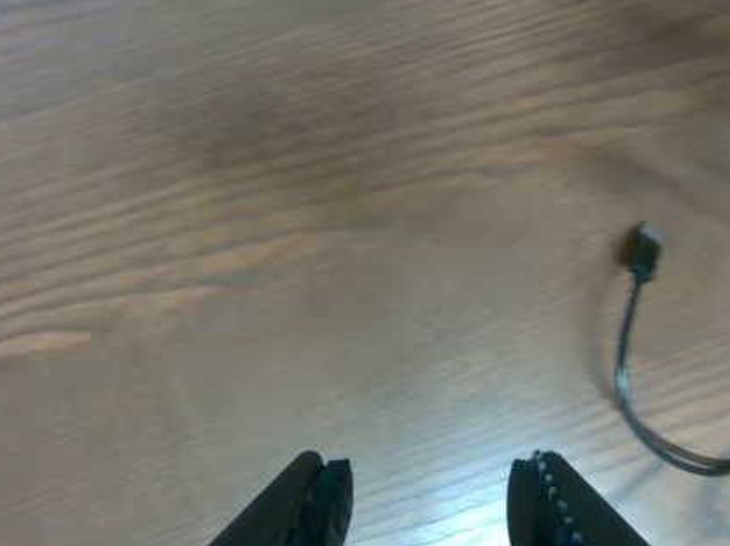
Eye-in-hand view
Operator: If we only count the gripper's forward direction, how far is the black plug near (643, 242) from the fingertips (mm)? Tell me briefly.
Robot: It's 241 mm.
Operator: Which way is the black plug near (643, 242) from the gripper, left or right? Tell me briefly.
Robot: Easy: right.
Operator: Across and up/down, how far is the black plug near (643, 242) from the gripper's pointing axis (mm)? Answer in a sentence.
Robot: It's 125 mm to the right and 53 mm down in the gripper's frame.
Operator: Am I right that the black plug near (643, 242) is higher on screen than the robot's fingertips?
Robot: Yes.
